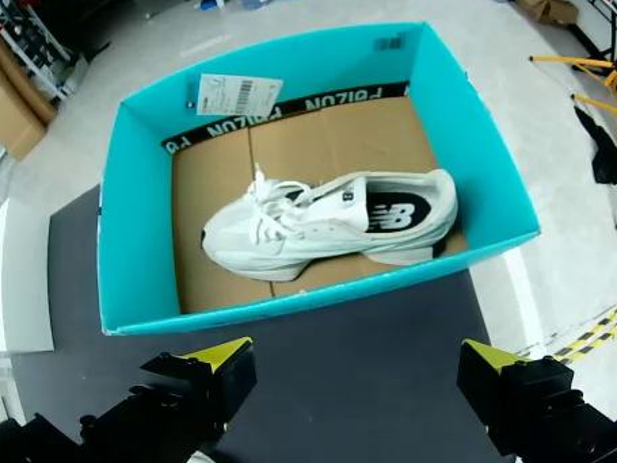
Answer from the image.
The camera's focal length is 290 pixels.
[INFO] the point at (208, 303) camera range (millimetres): 356
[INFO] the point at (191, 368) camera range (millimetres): 78
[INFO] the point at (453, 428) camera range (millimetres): 267
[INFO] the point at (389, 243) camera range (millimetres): 260
